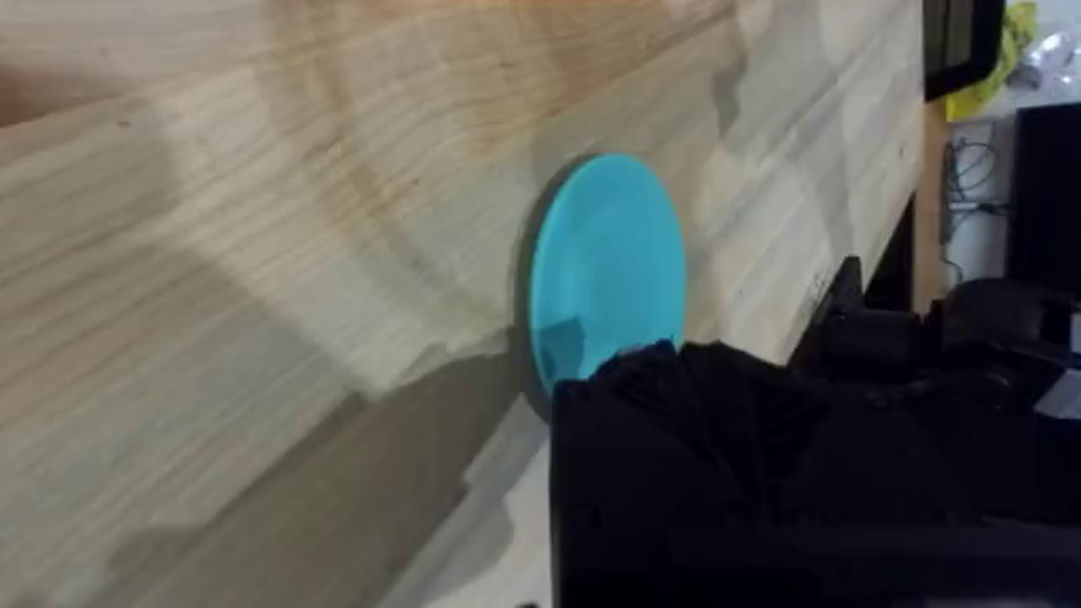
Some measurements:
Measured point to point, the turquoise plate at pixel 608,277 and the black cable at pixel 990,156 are 2264 millimetres apart.
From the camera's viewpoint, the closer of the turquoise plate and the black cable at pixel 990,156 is the turquoise plate.
